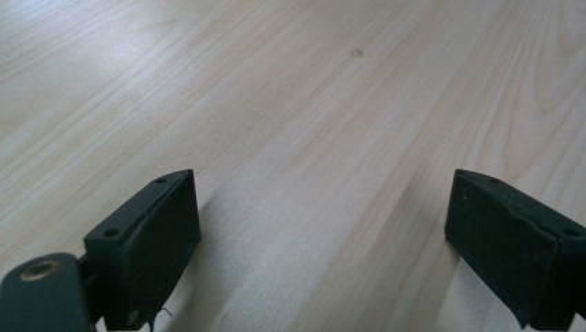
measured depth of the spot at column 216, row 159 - 4.5in
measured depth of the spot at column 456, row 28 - 5.8in
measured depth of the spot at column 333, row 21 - 5.9in
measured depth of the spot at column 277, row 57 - 5.5in
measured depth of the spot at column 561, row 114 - 4.8in
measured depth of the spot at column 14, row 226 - 4.1in
